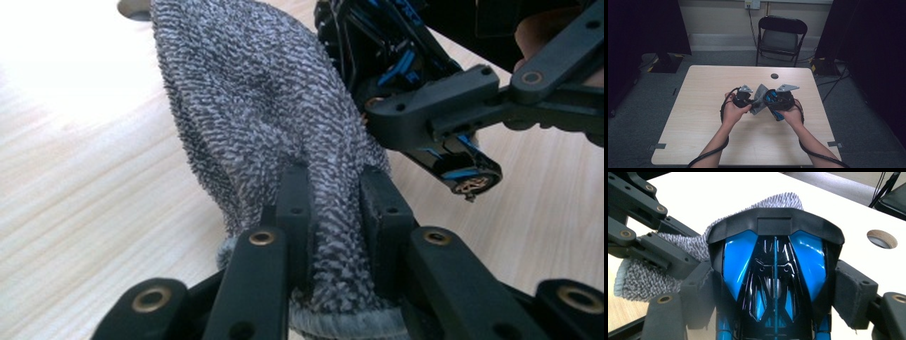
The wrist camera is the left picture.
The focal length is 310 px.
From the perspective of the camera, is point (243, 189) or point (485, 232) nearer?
point (243, 189)

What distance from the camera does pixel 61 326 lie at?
0.511 ft

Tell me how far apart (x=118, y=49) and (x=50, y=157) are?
0.395ft

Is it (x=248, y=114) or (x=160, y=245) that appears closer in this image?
(x=248, y=114)

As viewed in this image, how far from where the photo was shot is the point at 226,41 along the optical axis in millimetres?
108

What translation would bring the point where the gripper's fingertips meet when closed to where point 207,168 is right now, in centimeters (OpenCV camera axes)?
(-4.7, -0.8, 0.9)

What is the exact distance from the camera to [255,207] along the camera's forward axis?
0.334 ft

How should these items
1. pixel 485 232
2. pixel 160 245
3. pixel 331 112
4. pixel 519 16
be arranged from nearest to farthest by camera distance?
pixel 331 112
pixel 519 16
pixel 160 245
pixel 485 232

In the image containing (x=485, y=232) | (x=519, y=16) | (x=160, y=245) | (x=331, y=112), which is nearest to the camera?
(x=331, y=112)

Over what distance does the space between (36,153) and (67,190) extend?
0.124 ft

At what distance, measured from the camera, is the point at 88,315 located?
16.0 cm

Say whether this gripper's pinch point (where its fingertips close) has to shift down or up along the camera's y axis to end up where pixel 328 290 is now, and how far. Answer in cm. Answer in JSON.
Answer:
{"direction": "down", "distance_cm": 2.4}

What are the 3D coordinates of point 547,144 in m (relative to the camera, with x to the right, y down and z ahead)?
(0.249, -0.027, 0.311)

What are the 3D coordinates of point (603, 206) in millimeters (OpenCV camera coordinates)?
(272, 33, 277)

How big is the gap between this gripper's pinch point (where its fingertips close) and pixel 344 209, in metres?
0.025

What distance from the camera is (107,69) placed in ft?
0.836

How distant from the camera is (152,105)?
0.243 m

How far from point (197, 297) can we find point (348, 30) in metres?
0.102

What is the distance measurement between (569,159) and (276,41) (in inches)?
13.35

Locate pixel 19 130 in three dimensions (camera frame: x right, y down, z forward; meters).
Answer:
(-0.193, -0.027, 0.210)

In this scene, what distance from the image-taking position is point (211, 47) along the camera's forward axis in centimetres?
10.7

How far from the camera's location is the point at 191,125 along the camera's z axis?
11.4cm

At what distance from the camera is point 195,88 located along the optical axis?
0.337 ft

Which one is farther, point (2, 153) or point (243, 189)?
point (2, 153)

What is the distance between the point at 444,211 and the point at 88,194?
0.826 feet

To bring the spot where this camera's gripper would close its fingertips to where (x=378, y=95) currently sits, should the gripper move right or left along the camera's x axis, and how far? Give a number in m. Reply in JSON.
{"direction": "right", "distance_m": 0.019}

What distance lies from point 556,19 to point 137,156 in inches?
9.92
